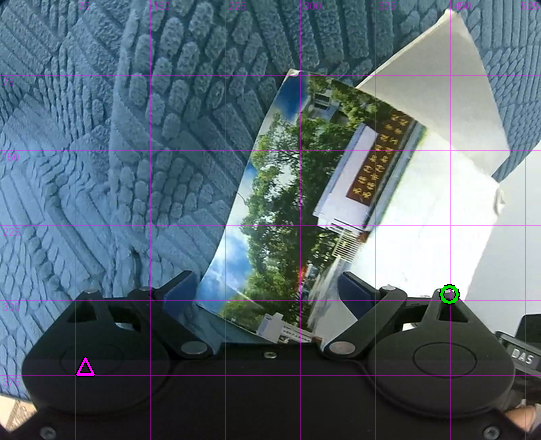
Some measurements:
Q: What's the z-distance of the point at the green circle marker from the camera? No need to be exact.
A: 8 cm
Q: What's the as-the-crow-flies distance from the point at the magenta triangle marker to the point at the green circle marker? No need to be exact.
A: 13 cm
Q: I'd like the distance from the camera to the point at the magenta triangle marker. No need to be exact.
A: 4 cm
